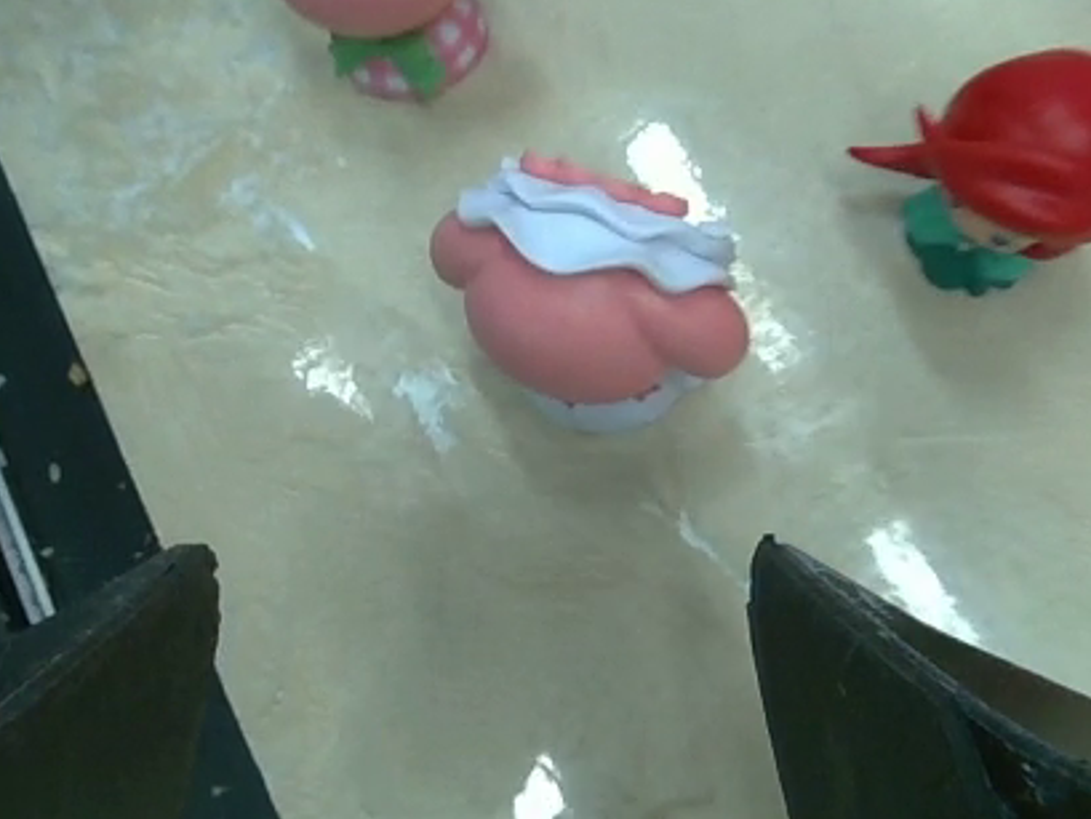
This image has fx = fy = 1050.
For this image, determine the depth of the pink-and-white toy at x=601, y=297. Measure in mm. Approx. 167 mm.
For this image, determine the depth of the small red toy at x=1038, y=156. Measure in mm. Approx. 160 mm.
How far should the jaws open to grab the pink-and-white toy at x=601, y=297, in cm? Approx. 4.1 cm.
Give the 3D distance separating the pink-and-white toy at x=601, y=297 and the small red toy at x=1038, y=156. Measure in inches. Approx. 2.8 in.
